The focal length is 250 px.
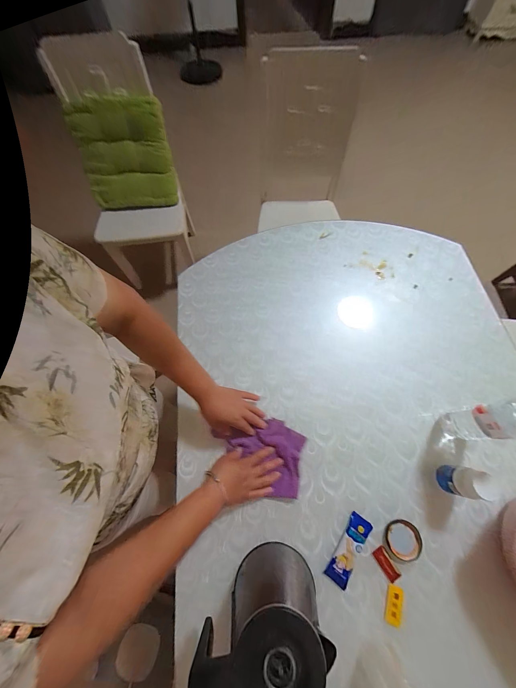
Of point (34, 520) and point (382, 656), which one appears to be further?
point (382, 656)

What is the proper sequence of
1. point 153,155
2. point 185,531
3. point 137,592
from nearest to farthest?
point 137,592 < point 185,531 < point 153,155

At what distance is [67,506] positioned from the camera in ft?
0.700

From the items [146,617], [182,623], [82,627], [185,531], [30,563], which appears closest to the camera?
[30,563]

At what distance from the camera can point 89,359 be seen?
0.239 meters

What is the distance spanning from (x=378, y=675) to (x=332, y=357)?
0.540m

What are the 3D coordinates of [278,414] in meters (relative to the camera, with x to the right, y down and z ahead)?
(0.049, 0.166, 0.580)

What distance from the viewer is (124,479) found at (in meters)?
0.351

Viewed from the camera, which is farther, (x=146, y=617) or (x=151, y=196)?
(x=151, y=196)

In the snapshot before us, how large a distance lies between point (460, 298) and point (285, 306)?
0.472m

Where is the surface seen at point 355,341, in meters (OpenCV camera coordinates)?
(0.252, -0.007, 0.635)

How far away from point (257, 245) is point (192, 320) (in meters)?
0.307

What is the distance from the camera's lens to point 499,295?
151.9 centimetres

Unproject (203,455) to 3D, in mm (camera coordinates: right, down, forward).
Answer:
(-122, 248, 549)

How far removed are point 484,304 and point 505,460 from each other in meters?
0.383

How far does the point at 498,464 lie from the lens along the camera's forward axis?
1.729 ft

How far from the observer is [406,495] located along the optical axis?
1.662ft

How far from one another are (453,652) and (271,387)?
54.0cm

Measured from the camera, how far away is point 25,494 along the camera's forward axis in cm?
19.3

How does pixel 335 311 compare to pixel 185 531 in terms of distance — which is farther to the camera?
pixel 335 311

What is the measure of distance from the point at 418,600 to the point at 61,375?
0.677 meters

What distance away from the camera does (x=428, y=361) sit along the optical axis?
0.614 m

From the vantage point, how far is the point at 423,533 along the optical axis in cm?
48.6
